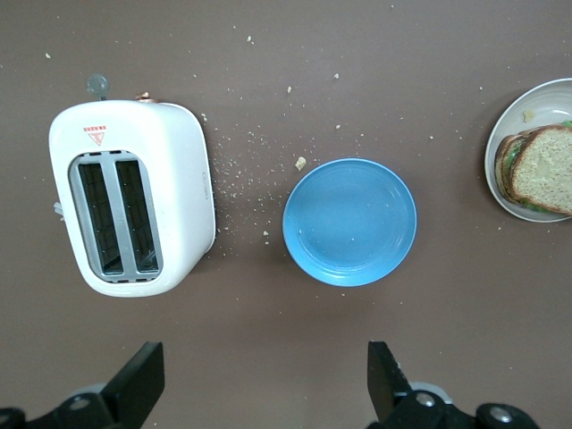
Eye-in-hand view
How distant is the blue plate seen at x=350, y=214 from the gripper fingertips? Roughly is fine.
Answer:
39 centimetres, roughly.
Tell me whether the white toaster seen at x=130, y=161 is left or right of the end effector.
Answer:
left
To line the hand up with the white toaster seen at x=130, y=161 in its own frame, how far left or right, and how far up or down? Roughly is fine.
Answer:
Go 16 centimetres left and 11 centimetres up.
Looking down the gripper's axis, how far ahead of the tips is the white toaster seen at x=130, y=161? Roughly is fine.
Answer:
Still 22 centimetres.
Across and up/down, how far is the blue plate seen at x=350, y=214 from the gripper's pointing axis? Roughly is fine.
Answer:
Shift 10 centimetres right and 4 centimetres up.
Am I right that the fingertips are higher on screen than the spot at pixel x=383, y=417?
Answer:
Yes.
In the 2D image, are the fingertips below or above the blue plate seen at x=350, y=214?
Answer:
The fingertips appear below the blue plate seen at x=350, y=214 in the 2D image.
